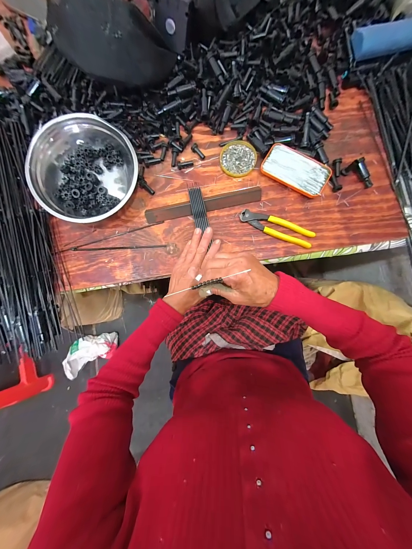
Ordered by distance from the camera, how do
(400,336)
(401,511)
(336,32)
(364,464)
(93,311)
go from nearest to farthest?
(401,511) < (364,464) < (400,336) < (336,32) < (93,311)

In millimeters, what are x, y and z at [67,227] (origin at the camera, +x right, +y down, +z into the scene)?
(-334, -113, 456)

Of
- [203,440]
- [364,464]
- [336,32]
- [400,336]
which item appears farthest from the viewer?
[336,32]

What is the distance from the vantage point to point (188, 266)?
404 millimetres

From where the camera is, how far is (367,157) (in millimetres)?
441

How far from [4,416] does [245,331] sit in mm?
1591

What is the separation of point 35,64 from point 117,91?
253mm

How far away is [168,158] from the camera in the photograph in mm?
465

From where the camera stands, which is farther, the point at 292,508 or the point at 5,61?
the point at 5,61

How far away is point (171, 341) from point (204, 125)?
23.69 inches

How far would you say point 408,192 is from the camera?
0.436m

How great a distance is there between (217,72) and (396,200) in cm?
49.8

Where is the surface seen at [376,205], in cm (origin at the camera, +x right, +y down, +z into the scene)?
(38.5, -15.5, 42.8)

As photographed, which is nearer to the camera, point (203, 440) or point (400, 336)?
point (203, 440)

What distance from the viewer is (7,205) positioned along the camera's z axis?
42.9 centimetres

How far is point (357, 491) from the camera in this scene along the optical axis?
15.0cm

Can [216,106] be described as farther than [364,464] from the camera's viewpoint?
Yes

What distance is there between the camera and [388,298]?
57.4 cm

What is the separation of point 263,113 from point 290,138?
93 millimetres

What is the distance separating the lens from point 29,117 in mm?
464

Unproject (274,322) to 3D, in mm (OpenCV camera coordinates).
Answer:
(179, 127, 497)

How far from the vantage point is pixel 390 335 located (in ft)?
0.909
